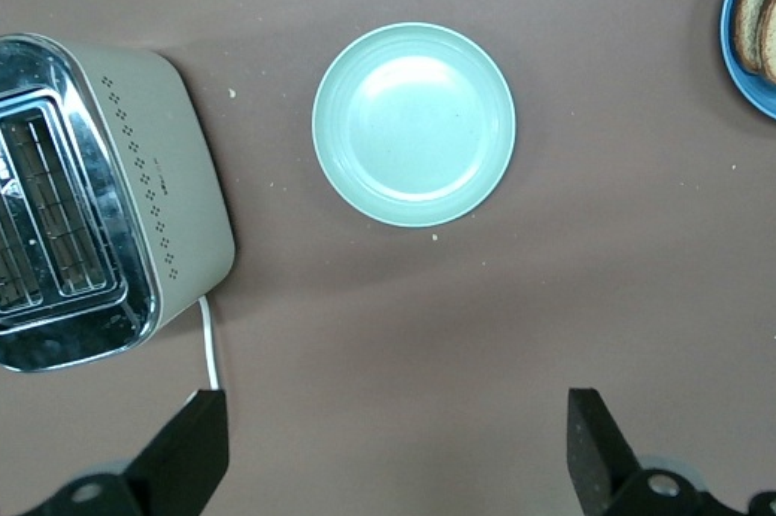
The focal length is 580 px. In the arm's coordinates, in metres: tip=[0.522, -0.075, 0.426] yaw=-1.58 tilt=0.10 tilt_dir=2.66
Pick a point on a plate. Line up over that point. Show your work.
Plate: pixel (412, 115)
Where the gripper would land: (445, 169)
Gap right in the image ≈ -0.031 m
Gap up in the image ≈ 0.054 m
Image right, in the arm's axes = (cos(yaw), sin(yaw)) = (cos(-1.58), sin(-1.58)) = (-0.009, -1.000)
Image up, in the arm's axes = (-sin(yaw), cos(yaw)) = (1.000, -0.009)
Move = gap right × image right + gap up × image up = -0.031 × (-0.009, -1.000) + 0.054 × (1.000, -0.009) = (0.054, 0.031) m
Target = tip + move = (0.522, -0.075) + (0.054, 0.031) = (0.576, -0.044) m
Length of the move = √(0.054² + 0.031²) = 0.062 m
Lined up before the move (within 0.02 m)? 0.062 ≥ 0.02, so no
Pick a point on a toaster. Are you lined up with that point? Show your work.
Toaster: pixel (91, 219)
Where the gripper would land: (445, 169)
Gap right in the image ≈ -0.255 m
Gap up in the image ≈ -0.007 m
Image right, in the arm's axes = (cos(yaw), sin(yaw)) = (cos(-1.58), sin(-1.58)) = (-0.009, -1.000)
Image up, in the arm's axes = (-sin(yaw), cos(yaw)) = (1.000, -0.009)
Move = gap right × image right + gap up × image up = -0.255 × (-0.009, -1.000) + (-0.007) × (1.000, -0.009) = (-0.005, 0.255) m
Target = tip + move = (0.522, -0.075) + (-0.005, 0.255) = (0.517, 0.180) m
Length of the move = √((-0.005)² + 0.255²) = 0.255 m
Lined up (within 0.02 m)? 0.255 ≥ 0.02, so no
